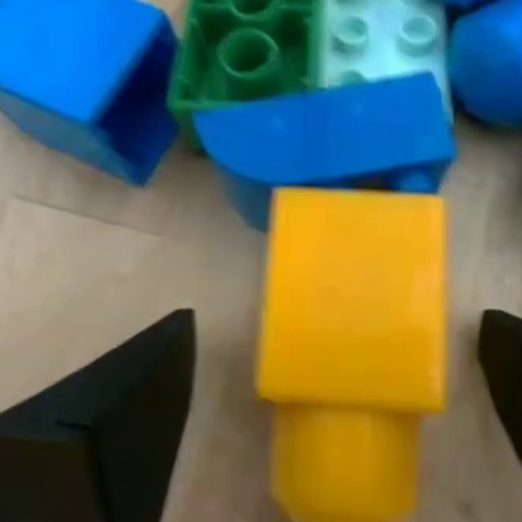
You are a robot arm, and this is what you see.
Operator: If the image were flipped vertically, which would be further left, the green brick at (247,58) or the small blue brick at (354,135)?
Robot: the green brick
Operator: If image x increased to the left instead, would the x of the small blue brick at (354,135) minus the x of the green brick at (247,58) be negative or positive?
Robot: negative
